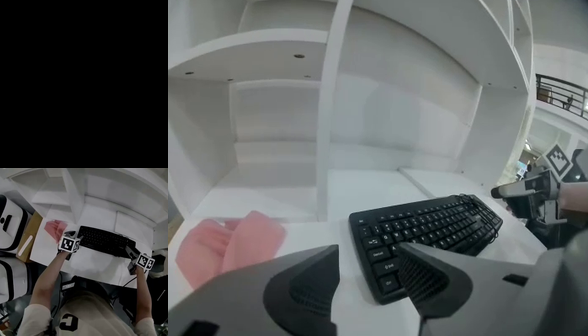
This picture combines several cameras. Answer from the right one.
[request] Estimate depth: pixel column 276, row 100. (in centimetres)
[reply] Close to 26.6 centimetres.
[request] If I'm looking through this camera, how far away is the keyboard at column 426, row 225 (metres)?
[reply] Approximately 0.214 metres.
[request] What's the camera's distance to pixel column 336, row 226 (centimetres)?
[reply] Maybe 19.4 centimetres.
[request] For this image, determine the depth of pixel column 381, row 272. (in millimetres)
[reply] Looks like 120 millimetres.
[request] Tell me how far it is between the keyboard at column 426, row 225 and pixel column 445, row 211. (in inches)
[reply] About 3.2 inches apart.
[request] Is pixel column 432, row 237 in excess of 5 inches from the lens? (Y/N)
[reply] Y
